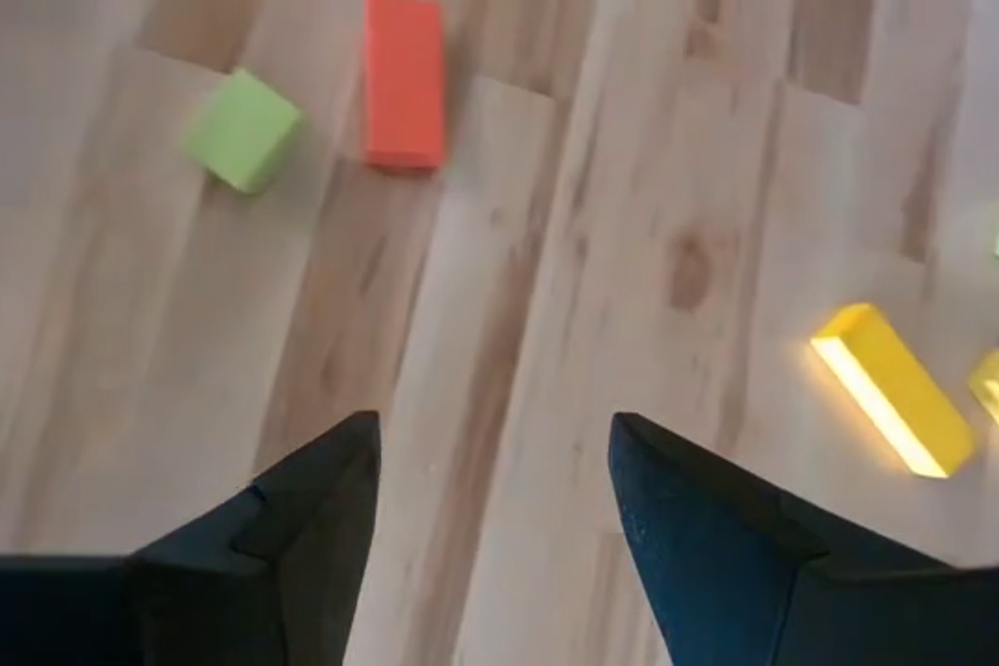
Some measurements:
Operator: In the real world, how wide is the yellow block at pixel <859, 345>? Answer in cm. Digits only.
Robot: 2.8
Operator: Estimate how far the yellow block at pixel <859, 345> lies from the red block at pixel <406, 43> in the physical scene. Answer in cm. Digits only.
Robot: 22.0
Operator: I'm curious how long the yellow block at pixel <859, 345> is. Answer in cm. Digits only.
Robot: 8.0
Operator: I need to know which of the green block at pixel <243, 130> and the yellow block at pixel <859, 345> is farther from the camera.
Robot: yellow block
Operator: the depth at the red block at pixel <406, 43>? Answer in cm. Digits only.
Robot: 22.8
